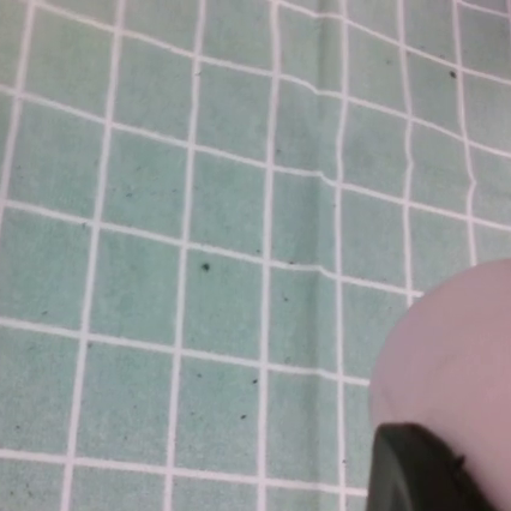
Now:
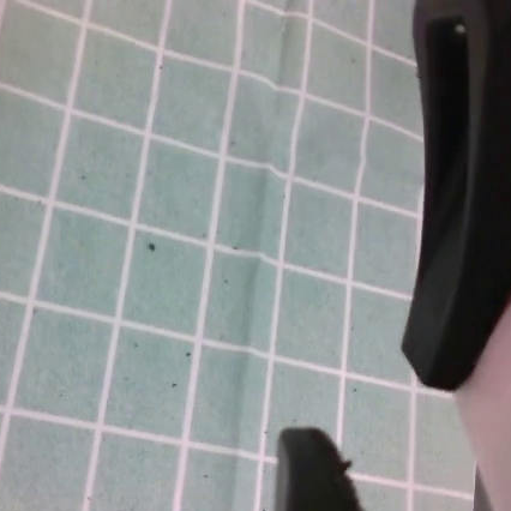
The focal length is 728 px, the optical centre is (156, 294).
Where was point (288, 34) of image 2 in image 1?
[324, 36]
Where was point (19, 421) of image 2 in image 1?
[83, 472]
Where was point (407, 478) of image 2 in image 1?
hidden
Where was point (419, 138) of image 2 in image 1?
[460, 138]
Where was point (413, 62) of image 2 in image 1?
[447, 62]
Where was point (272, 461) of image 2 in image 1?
[355, 492]
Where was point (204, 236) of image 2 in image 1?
[258, 252]
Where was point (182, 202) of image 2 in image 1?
[233, 216]
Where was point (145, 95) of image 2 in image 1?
[185, 104]
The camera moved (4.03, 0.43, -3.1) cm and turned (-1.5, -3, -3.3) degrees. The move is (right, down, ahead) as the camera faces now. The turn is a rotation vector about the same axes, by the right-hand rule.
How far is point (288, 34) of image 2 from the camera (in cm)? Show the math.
Match in image 1: (324, 36)
Lens distortion: small
With the camera's turn undone = (324, 36) rotated by (1.5, 3, 3.3) degrees = (382, 22)
Parallax in x = 382 − 288 = 94 px
Pixels from centre = 382 − 156 = 226 px
Depth = (focal length × move right − pixels from centre × move ahead) / parallax = (728 × 4.03 − 226 × (-3.1)) / 94 = (2933.84 − (-700.6)) / 94 = 3634.44 / 94 = 38.7 cm
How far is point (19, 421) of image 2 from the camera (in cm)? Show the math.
Match in image 1: (83, 472)
Lens distortion: small
With the camera's turn undone = (83, 472) rotated by (1.5, 3, 3.3) degrees = (112, 448)
Parallax in x = 112 − 19 = 93 px
Pixels from centre = 112 − 156 = -44 px
Depth = (focal length × move right − pixels from centre × move ahead) / parallax = (728 × 4.03 − (-44) × (-3.1)) / 93 = (2933.84 − 136.4) / 93 = 2797.44 / 93 = 30.1 cm
